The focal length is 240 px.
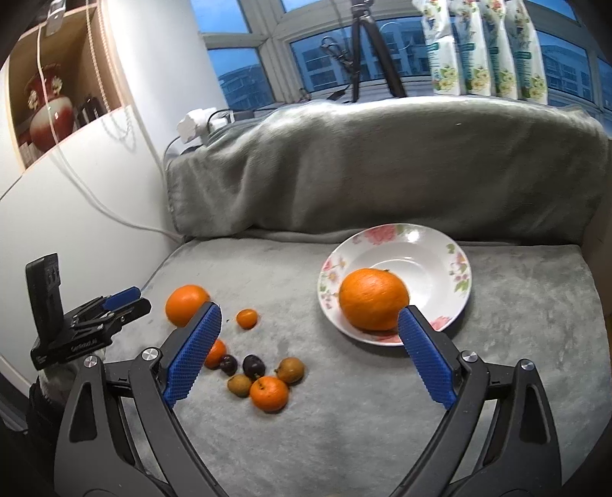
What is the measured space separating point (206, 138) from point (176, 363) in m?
0.452

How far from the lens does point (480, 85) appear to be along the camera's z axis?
26.2 centimetres

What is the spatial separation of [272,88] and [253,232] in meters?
0.828

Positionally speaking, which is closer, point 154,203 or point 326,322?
point 326,322

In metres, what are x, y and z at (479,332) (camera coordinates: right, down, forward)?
(0.179, 0.094, 0.183)

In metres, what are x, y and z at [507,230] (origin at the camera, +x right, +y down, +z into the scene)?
(0.281, -0.016, 0.243)

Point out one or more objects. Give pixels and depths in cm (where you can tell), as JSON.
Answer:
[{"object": "tripod", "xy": [380, 53], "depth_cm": 25.4}, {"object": "floral white plate", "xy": [453, 268], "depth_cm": 23.4}, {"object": "grey blanket-covered backrest", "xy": [383, 164], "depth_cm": 27.1}, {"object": "cable", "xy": [96, 199]}]

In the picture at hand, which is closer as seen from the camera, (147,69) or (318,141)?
(318,141)

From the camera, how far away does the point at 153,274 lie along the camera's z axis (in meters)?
0.471

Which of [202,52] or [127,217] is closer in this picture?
[127,217]

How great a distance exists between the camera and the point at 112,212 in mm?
377

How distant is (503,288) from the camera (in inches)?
8.08

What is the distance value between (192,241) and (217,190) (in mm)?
168

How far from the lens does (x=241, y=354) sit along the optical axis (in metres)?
0.256

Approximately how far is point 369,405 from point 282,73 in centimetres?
116.4

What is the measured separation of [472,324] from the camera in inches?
7.59

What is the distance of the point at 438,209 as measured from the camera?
284mm

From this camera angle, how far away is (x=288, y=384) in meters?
0.210
